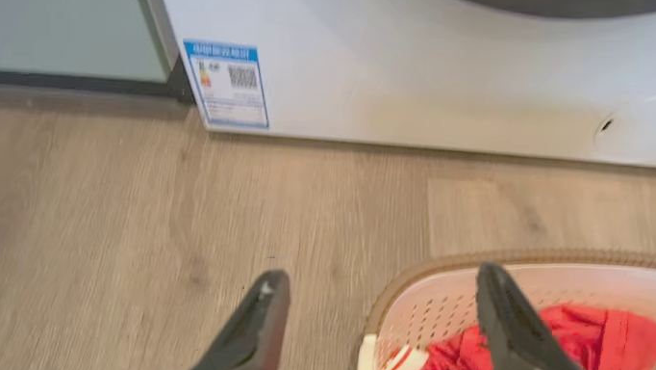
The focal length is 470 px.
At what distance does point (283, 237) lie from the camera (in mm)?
519

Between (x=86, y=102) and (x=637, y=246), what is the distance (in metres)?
0.697

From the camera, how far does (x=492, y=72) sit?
0.445 m

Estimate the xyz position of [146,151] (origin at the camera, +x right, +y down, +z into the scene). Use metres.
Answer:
(-0.211, -0.038, 0.594)

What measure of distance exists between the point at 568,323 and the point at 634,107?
24.8 centimetres

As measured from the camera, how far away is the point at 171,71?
52.1cm

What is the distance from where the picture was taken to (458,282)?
34.0 cm

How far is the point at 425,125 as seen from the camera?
522mm

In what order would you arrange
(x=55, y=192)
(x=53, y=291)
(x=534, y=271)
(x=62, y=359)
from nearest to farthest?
(x=534, y=271), (x=62, y=359), (x=53, y=291), (x=55, y=192)

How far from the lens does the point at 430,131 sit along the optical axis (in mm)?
529

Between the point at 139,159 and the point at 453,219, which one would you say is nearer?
the point at 453,219

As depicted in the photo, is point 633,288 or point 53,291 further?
point 53,291

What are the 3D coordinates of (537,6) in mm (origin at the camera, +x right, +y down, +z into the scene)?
(156, -134, 342)

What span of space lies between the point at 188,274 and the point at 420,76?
306 mm

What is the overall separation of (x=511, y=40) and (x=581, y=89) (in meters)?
0.101

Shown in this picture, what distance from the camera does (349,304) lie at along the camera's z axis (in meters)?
0.470

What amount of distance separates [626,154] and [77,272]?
0.620 meters

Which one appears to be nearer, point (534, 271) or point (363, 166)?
point (534, 271)

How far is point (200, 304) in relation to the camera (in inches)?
18.72

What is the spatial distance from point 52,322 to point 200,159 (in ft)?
0.740

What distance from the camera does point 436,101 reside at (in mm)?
488

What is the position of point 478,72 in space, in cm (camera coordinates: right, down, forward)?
(14.5, -10.8, 44.7)

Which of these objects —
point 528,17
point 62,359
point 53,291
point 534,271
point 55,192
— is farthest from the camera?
point 55,192
